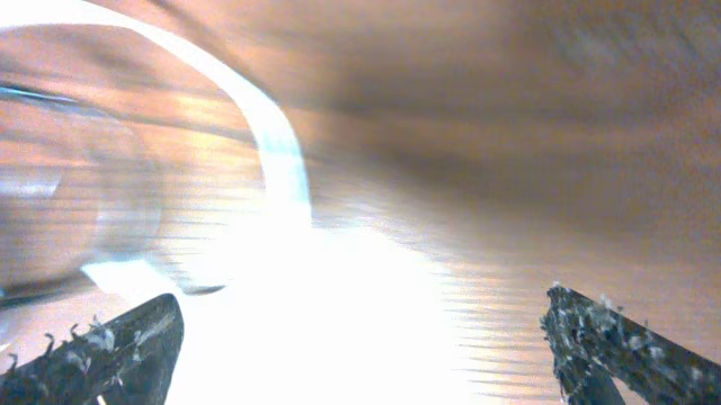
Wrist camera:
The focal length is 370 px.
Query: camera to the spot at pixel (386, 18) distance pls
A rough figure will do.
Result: 14 centimetres
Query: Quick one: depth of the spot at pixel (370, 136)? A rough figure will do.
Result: 14 centimetres
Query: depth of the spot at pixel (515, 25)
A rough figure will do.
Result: 14 centimetres
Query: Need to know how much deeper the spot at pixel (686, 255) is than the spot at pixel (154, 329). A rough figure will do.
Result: 6 centimetres
